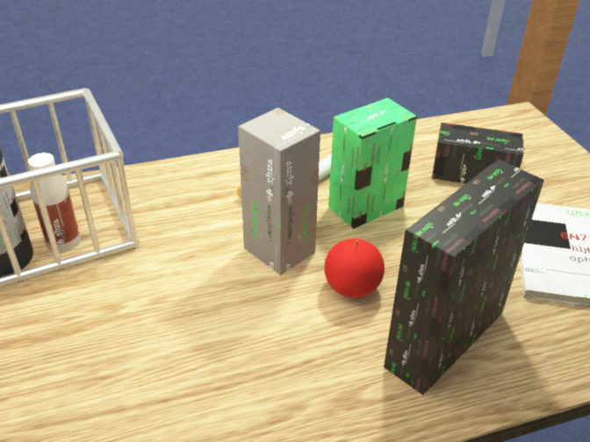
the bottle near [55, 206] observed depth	855 mm
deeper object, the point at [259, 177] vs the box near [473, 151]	The box near [473, 151]
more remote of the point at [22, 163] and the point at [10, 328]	The point at [22, 163]
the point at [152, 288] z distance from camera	851 mm
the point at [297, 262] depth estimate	886 mm
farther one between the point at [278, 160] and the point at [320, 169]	The point at [320, 169]
